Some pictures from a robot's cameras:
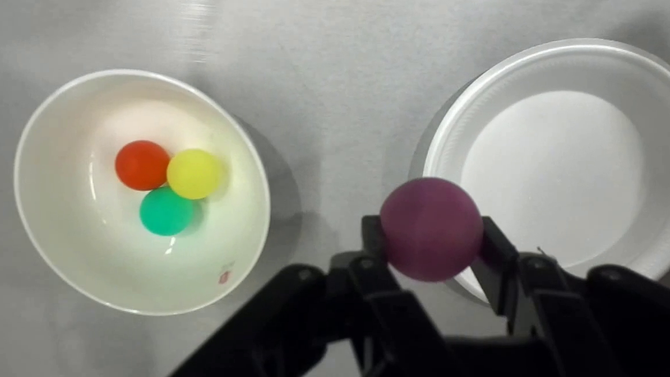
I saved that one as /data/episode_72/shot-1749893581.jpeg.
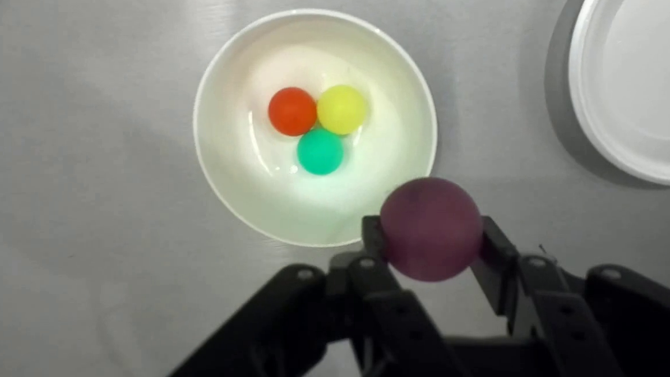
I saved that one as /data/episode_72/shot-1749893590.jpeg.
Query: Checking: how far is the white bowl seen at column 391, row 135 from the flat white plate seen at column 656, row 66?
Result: 22.4 centimetres
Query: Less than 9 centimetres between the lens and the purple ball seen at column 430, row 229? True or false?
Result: false
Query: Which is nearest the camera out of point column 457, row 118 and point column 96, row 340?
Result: point column 457, row 118
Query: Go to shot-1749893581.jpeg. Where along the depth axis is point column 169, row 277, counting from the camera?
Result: 35.0 centimetres
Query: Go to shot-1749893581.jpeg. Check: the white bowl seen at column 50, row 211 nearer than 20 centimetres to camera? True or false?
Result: false
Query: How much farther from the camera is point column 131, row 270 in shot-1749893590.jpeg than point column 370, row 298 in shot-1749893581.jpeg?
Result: 34.8 centimetres
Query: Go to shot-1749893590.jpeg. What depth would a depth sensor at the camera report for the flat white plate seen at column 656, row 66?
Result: 34.2 centimetres
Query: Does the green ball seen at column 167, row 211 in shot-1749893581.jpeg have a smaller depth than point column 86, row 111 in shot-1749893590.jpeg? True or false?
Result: true
